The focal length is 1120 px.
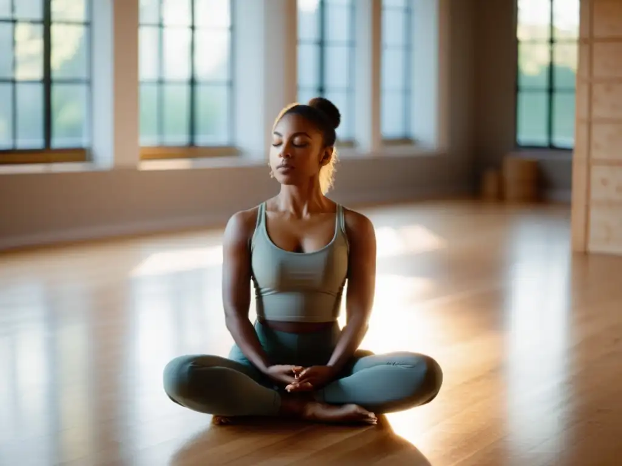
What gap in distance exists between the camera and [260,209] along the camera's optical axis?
359 cm

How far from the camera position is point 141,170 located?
29.7 feet

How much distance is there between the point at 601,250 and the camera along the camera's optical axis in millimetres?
7617

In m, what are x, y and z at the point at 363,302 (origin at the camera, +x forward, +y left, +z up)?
(3.54, -0.17, -0.22)

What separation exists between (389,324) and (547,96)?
7.92 meters

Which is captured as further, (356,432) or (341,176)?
(341,176)

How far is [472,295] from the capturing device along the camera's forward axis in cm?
606

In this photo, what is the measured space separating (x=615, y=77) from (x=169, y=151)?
4015mm

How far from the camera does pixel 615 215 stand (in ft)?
24.7

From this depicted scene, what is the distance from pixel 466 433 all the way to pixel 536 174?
941 cm

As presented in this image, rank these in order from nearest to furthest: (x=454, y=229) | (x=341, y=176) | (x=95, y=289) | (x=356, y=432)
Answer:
(x=356, y=432), (x=95, y=289), (x=454, y=229), (x=341, y=176)

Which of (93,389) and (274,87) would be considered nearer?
(93,389)

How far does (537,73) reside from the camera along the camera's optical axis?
497 inches

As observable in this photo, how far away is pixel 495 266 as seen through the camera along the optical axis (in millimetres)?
7203

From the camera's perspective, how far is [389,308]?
5.66 meters

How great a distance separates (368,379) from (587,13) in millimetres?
4855

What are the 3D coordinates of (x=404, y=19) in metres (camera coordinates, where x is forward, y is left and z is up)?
(12.41, -1.04, 2.38)

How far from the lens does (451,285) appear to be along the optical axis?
6.43 metres

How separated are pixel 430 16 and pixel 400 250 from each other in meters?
5.16

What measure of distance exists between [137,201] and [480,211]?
3.52 meters

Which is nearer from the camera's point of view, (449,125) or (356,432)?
(356,432)

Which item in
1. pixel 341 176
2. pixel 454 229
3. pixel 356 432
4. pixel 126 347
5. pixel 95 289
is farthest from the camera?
pixel 341 176

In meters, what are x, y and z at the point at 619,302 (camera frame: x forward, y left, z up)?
(5.86, -1.62, -0.36)
